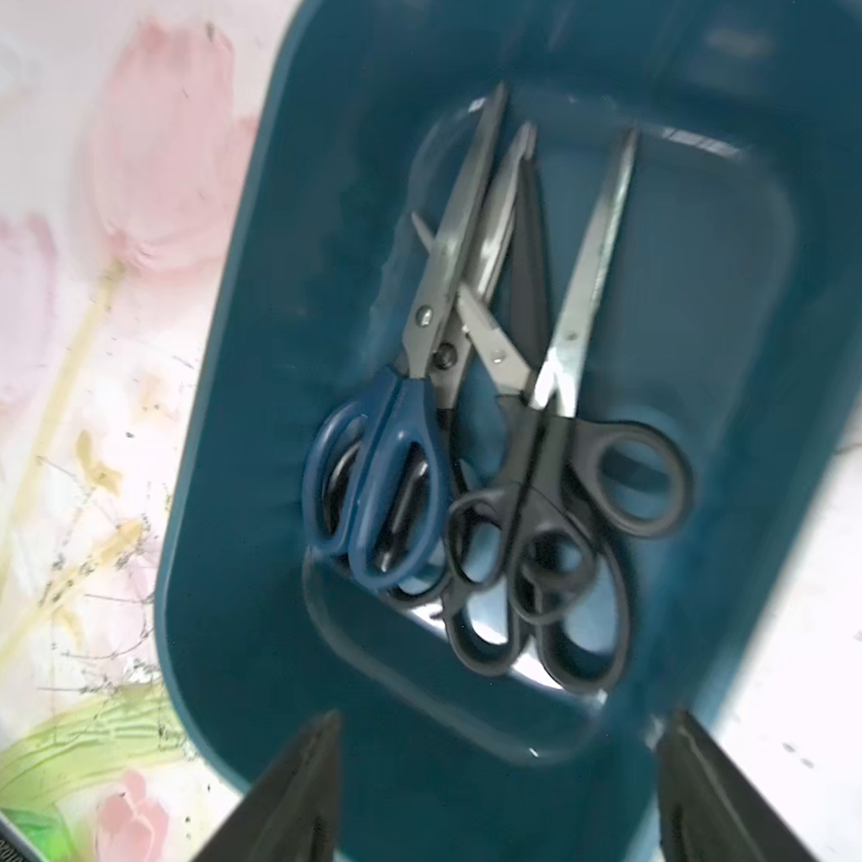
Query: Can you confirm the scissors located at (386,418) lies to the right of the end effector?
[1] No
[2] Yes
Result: [1]
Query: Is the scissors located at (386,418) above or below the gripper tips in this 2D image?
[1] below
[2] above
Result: [2]
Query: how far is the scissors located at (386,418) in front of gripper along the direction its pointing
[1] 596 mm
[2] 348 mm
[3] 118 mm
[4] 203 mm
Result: [3]
